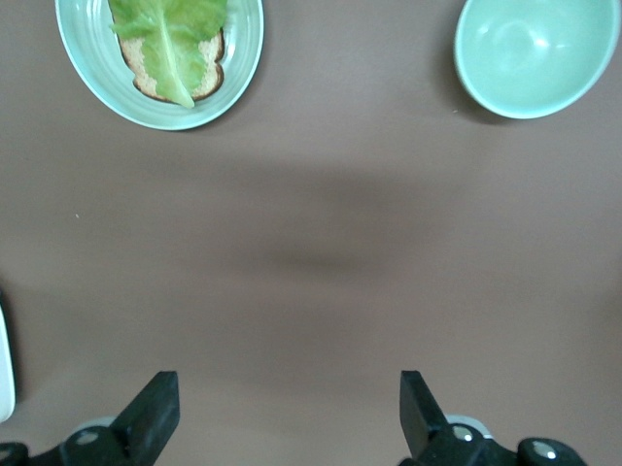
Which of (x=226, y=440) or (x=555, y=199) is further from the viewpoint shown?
(x=226, y=440)

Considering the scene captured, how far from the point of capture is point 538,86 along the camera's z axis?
1.163 ft

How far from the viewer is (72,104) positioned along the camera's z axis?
16.00 inches

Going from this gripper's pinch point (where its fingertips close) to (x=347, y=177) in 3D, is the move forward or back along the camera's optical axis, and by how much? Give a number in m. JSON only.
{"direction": "forward", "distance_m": 0.253}

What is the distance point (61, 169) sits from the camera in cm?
42.9

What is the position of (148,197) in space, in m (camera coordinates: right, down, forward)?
(-0.192, -0.046, 0.435)

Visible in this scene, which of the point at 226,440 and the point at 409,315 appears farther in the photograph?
the point at 226,440

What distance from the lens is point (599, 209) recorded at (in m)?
0.42

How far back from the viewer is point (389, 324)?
0.47m

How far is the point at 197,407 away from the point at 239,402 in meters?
0.06

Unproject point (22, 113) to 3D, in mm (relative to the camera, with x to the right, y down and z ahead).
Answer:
(-321, -137, 411)

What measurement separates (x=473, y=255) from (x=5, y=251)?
571 mm

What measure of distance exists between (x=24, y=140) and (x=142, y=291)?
0.22 metres

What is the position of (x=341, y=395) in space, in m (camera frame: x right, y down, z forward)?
(0.037, 0.214, 0.507)

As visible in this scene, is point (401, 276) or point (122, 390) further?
point (122, 390)

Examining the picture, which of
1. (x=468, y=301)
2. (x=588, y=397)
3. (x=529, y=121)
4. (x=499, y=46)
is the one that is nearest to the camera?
(x=499, y=46)

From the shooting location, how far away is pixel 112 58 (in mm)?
381

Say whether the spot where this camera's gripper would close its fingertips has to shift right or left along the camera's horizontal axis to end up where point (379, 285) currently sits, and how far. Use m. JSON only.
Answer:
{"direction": "right", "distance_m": 0.089}

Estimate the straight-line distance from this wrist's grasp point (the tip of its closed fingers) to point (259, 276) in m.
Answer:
0.30

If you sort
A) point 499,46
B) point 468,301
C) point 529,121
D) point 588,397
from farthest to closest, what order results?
point 588,397 > point 468,301 > point 529,121 > point 499,46

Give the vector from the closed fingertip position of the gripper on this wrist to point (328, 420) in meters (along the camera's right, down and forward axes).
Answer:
(0.031, 0.193, 0.357)

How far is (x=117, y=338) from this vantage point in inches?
19.53

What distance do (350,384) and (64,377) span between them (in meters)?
0.40

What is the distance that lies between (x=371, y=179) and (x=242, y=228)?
0.16 meters

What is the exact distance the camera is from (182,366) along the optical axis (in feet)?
1.66

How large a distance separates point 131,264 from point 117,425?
0.39 metres

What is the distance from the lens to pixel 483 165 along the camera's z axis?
0.41m
